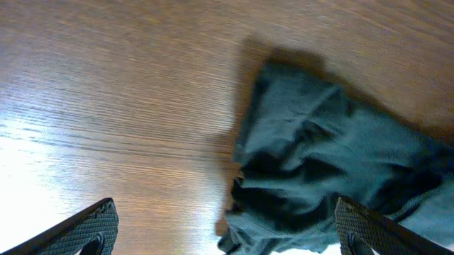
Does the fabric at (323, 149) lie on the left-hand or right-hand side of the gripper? right
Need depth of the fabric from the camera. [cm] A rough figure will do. 21
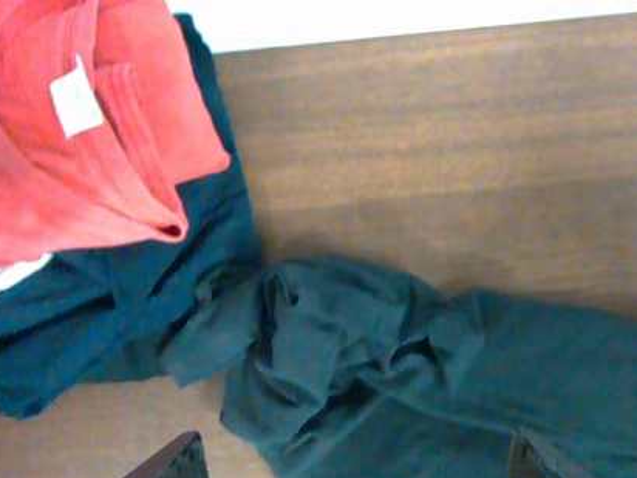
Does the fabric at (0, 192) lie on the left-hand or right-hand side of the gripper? left
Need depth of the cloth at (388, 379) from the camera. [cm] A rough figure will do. 37
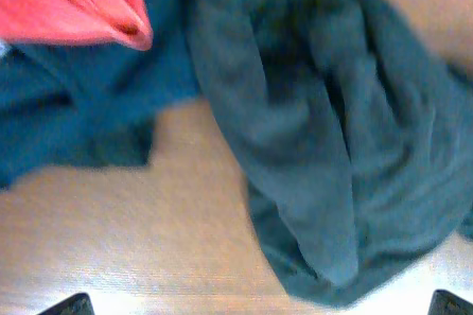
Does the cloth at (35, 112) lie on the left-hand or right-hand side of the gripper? left
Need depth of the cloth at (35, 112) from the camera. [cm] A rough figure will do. 23
